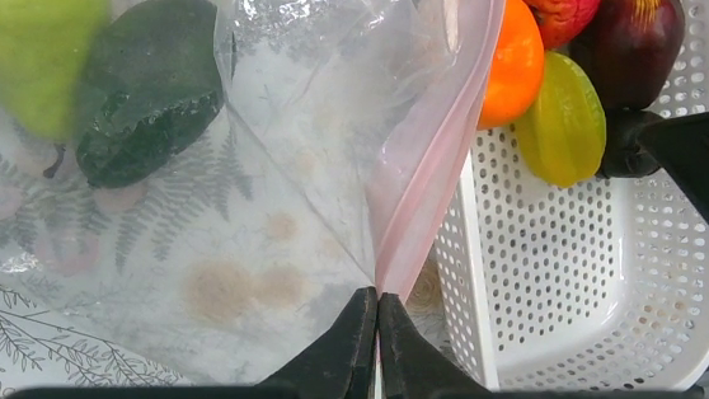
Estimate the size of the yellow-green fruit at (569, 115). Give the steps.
Real size ≈ 7.6 cm
Endpoints: (542, 178), (586, 78)
Size in the image = sqrt((586 - 542)^2 + (178 - 78)^2) = 109 px
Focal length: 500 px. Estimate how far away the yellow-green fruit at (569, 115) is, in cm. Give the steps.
Distance from the camera = focal length * real size / size in the image = 500 * 7.6 / 109 = 34.9 cm
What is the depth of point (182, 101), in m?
0.265
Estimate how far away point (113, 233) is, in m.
0.282
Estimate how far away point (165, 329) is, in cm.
30.2
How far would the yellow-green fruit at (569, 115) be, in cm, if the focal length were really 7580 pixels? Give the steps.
Distance from the camera = focal length * real size / size in the image = 7580 * 7.6 / 109 = 528.5 cm
